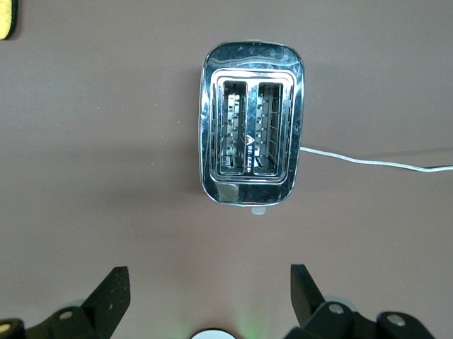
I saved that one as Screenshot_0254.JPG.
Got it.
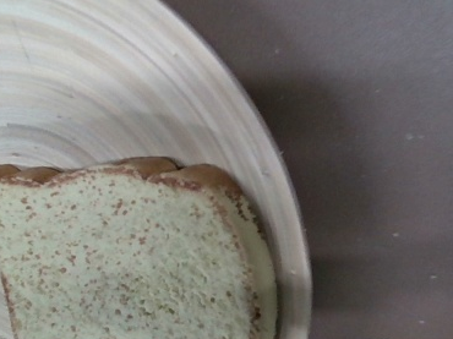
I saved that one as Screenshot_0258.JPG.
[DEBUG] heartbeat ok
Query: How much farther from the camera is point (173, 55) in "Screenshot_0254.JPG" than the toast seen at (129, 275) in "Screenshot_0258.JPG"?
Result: 33.4 centimetres
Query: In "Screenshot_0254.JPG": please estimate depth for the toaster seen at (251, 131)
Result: 41.1 centimetres
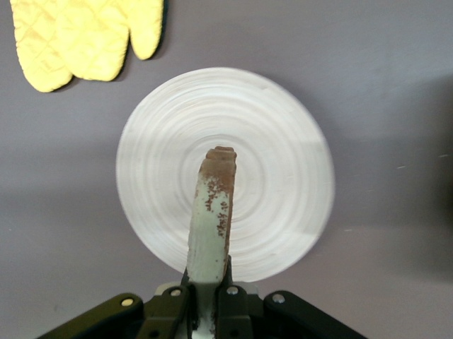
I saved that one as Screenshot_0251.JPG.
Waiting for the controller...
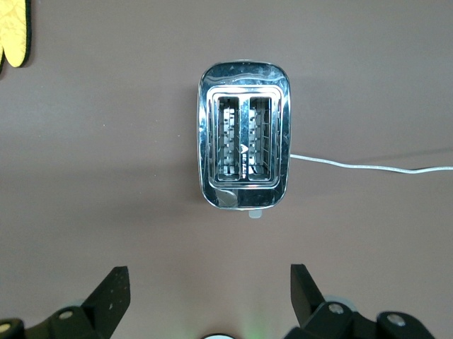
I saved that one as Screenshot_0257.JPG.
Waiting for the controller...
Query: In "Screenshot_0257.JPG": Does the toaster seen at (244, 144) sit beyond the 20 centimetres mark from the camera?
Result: yes
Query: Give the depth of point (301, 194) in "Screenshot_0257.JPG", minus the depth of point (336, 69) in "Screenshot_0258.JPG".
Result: 44.2 centimetres
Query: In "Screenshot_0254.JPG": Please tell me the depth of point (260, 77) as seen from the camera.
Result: 39.4 centimetres
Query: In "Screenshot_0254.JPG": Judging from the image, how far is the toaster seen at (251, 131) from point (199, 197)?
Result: 26.1 centimetres
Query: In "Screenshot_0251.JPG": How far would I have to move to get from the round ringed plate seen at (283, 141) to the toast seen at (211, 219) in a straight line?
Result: 25.8 centimetres
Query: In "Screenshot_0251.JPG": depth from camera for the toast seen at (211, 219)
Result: 11.8 centimetres
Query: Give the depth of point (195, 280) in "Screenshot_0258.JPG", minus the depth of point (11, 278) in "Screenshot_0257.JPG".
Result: -48.1 centimetres
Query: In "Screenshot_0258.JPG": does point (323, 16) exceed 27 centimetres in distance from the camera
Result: no
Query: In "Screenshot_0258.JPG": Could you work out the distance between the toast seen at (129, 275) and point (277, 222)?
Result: 7.5 centimetres
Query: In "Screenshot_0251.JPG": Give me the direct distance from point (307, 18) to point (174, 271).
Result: 43.2 centimetres
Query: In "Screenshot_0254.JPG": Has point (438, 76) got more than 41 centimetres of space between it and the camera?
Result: yes
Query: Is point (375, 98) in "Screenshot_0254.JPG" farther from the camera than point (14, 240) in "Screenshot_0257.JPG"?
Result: no
